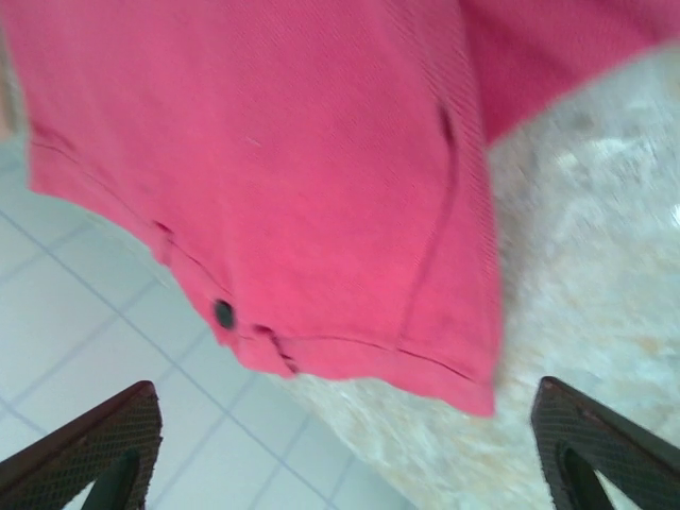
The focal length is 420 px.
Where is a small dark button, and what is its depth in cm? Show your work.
Position in the image: (224, 312)
Edge pixels: (221, 300), (228, 329)
Span in pixels = sqrt((228 - 221)^2 + (329 - 300)^2) = 30 px
Real span ≈ 2.1 cm
Depth = focal length * real span / span in pixels = 420 * 2.1 / 30 = 29.4 cm
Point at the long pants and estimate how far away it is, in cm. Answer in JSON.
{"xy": [299, 181], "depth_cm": 18.2}
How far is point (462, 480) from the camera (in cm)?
30.3
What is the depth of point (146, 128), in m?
0.226
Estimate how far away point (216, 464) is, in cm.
37.1
